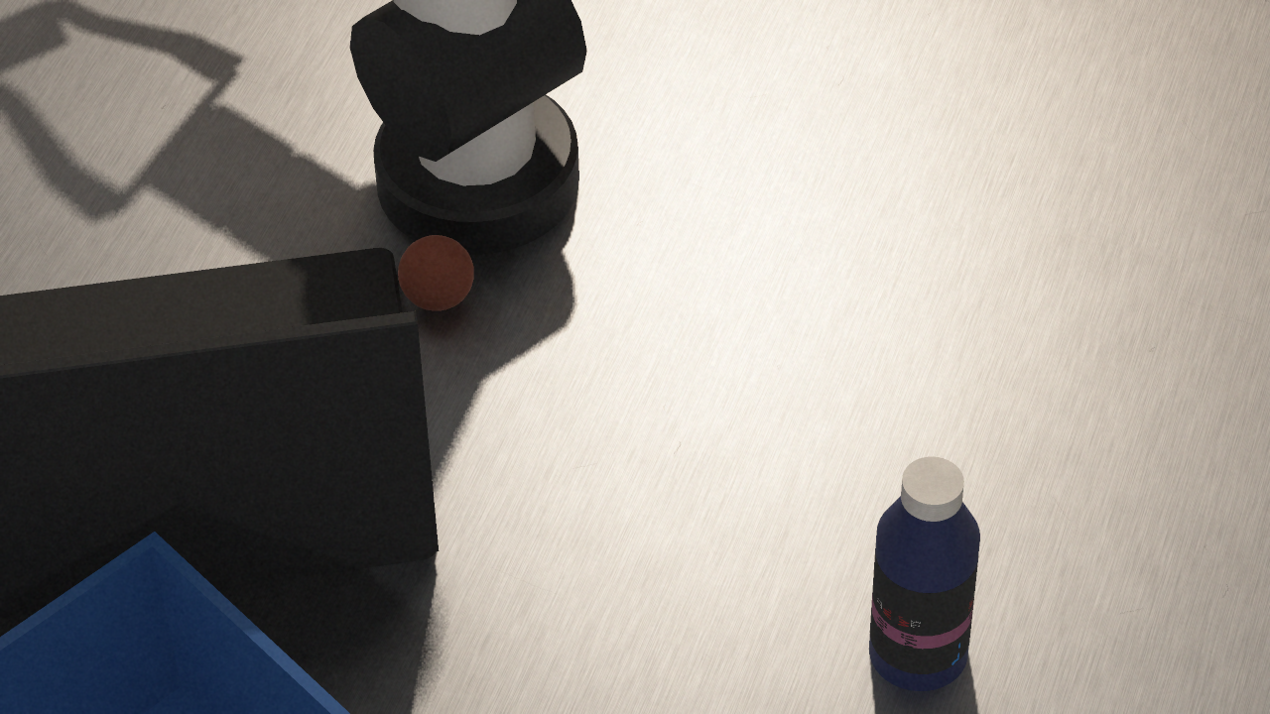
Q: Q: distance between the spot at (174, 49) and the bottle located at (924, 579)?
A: Close to 0.65 meters.
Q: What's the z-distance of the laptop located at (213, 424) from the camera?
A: That's 1.58 meters.
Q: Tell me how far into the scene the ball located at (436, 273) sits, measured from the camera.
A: Its depth is about 1.79 meters.
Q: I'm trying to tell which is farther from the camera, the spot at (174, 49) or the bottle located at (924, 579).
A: It's the spot at (174, 49).
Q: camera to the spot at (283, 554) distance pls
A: Maybe 1.68 meters.
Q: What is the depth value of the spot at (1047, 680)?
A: That's 1.65 meters.
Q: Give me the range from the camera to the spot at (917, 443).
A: It's roughly 1.75 meters from the lens.
